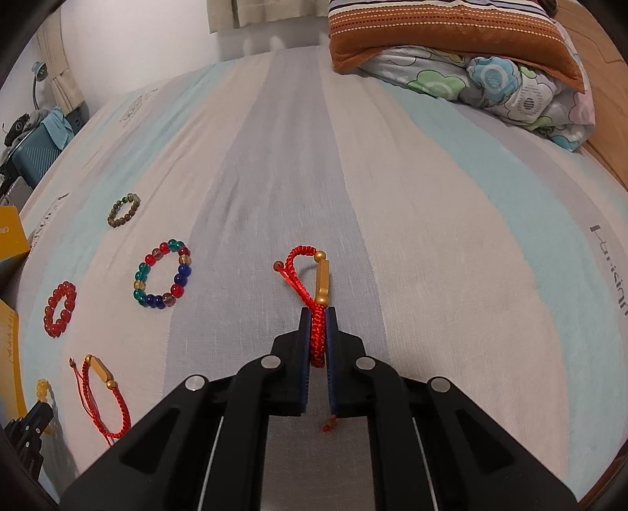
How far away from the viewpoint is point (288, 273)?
0.138 m

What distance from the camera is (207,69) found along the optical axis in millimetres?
656

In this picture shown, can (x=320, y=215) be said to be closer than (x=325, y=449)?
No

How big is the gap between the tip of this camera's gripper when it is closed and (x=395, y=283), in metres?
0.063

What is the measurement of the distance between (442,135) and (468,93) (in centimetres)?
28.9

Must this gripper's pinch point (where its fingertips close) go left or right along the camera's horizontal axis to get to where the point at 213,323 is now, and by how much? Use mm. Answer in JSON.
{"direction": "left", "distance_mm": 74}

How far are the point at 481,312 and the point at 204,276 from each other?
20.9 cm

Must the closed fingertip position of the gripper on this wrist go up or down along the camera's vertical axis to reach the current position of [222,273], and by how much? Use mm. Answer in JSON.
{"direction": "up", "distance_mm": 24}

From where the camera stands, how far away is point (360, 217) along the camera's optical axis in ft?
0.657

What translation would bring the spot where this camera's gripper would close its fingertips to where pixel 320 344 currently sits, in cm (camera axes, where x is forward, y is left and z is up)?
(-2.5, 0.1, -0.3)

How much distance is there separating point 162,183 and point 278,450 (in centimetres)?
32.0

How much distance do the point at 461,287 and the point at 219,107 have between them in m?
0.536

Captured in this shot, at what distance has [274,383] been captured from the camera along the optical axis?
6.9 centimetres

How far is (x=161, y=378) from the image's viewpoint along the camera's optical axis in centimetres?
12.4

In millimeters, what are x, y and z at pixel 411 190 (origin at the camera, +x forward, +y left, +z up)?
(221, -89, 65)

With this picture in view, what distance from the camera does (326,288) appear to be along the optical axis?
134mm

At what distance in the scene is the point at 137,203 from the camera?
9.32 inches

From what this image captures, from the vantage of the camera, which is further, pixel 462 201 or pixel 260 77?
pixel 260 77

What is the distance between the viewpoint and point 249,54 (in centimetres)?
70.2

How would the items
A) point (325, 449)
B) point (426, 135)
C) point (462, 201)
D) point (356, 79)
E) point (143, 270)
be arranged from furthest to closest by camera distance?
point (356, 79) → point (426, 135) → point (462, 201) → point (143, 270) → point (325, 449)

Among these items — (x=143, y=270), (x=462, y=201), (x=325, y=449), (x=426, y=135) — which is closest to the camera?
(x=325, y=449)

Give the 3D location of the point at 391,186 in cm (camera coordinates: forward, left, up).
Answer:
(22.6, -7.0, 6.9)

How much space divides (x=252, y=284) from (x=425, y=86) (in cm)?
60.2

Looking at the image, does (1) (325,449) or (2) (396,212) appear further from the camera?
(2) (396,212)

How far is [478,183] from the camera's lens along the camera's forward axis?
22.9 centimetres

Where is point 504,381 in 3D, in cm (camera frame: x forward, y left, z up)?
(11.3, -12.5, -8.5)

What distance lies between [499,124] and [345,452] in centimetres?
61.9
